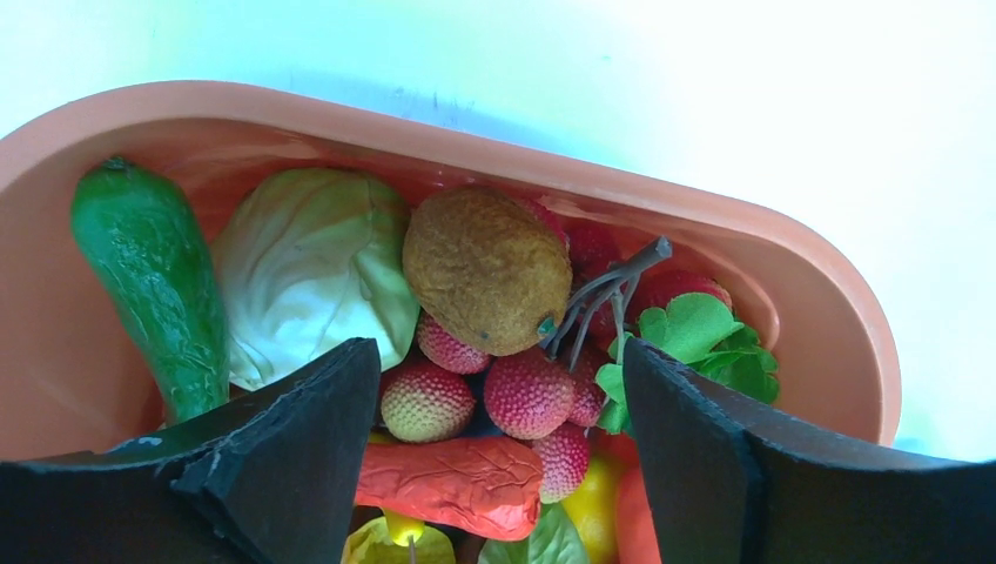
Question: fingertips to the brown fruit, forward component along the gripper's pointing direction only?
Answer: approximately 2.2 centimetres

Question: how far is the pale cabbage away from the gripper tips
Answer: approximately 7.3 centimetres

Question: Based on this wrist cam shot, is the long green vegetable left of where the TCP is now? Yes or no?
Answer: yes

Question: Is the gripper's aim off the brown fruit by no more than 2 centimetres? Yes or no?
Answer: yes

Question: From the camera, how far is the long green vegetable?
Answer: approximately 13.1 centimetres

